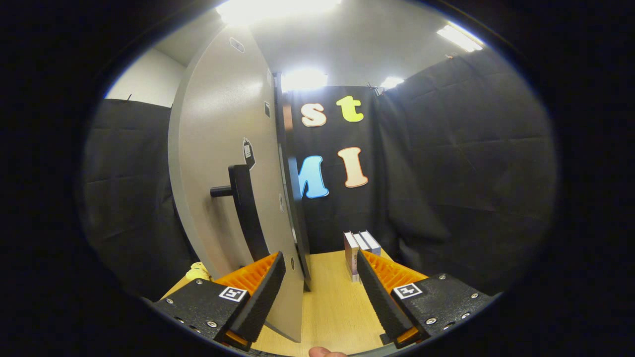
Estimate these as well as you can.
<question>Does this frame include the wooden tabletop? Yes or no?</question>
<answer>Yes.</answer>
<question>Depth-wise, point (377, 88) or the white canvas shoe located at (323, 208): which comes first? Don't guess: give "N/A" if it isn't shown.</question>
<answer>N/A</answer>
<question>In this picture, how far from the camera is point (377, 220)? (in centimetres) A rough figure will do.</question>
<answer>102</answer>
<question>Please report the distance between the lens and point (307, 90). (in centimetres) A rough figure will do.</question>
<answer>102</answer>
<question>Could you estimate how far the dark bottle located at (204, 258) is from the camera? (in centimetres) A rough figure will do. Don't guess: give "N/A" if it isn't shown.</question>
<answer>N/A</answer>
